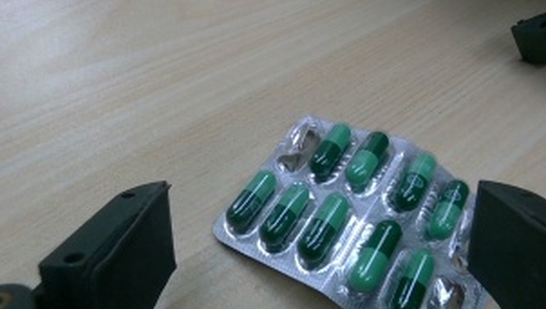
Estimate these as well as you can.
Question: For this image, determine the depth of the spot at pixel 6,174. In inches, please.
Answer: The camera is 5.2 inches from the spot at pixel 6,174.

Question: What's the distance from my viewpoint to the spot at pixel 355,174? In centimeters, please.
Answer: That's 11.6 centimeters.

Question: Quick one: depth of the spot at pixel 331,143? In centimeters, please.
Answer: 12.5 centimeters.

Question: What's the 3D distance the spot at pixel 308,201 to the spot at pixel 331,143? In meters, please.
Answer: Looks like 0.021 meters.

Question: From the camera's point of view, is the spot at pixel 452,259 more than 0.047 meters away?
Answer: yes

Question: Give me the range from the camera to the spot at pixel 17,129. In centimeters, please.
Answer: Roughly 14.2 centimeters.

